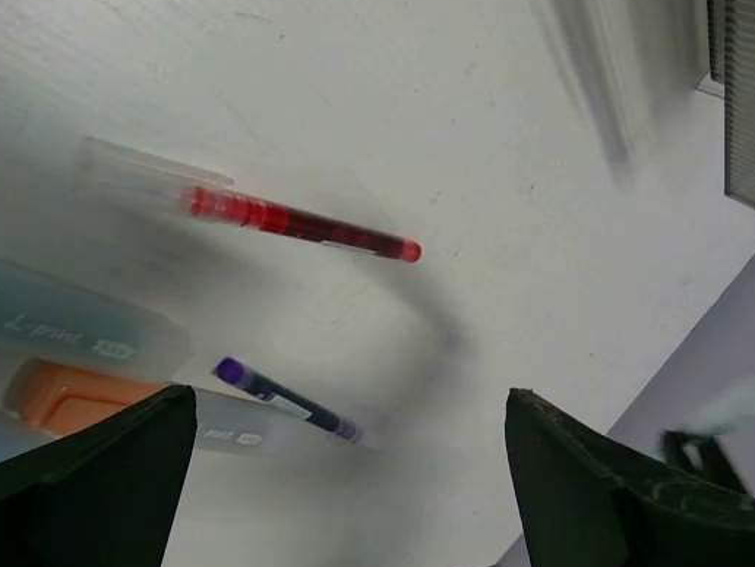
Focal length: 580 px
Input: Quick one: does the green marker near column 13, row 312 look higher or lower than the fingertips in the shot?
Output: The green marker near column 13, row 312 is higher in the shot.
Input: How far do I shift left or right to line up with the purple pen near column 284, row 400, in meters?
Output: Should be 0.032 meters left.
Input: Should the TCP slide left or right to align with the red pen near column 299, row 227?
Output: left
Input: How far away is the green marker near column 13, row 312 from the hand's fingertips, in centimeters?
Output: Distance is 9.0 centimeters.
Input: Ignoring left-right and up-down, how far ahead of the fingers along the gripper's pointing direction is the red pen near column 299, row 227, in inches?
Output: 2.9 inches or so.
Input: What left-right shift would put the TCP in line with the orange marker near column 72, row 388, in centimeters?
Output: From here, 8.4 centimeters left.
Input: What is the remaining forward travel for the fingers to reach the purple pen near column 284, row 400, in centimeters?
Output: 5.6 centimeters ahead.
